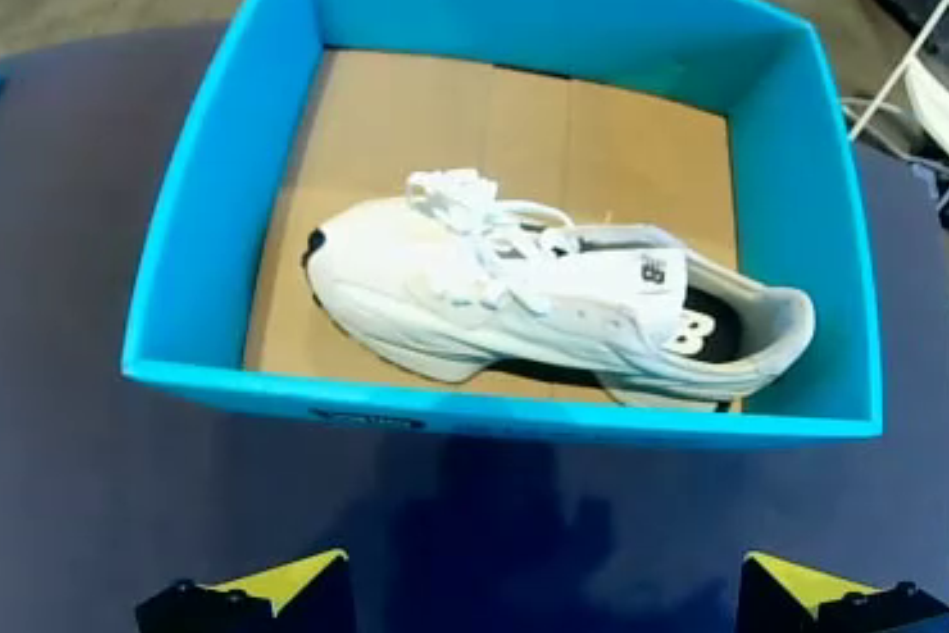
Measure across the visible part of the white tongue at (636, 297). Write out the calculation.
Actual size ≈ 6.0 cm
Opposite edges: (557, 297), (683, 297)
Size in pixels = 683 − 557 = 126 px
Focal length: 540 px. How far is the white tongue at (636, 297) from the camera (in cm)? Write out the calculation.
Distance from the camera = focal length × actual size ÷ size in pixels = 540 × 6.0 ÷ 126 = 25.7 cm
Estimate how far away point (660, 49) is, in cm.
36.0
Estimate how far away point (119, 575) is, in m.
0.27
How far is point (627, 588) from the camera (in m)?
0.35
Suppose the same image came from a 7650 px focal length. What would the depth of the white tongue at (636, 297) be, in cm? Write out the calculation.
Distance from the camera = focal length × actual size ÷ size in pixels = 7650 × 6.0 ÷ 126 = 364.3 cm
